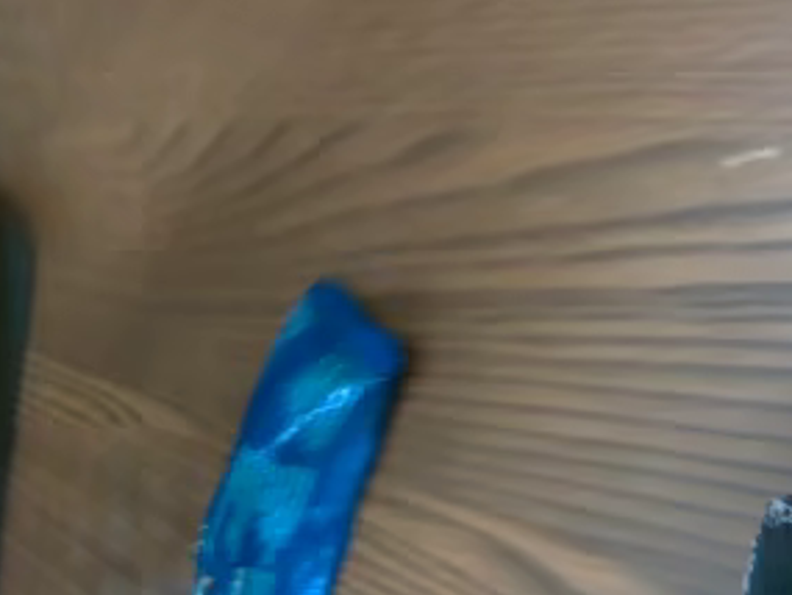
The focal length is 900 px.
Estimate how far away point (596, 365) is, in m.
0.259
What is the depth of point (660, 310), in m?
0.248
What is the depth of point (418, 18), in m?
0.315
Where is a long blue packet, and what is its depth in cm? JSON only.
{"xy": [273, 546], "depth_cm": 30.4}
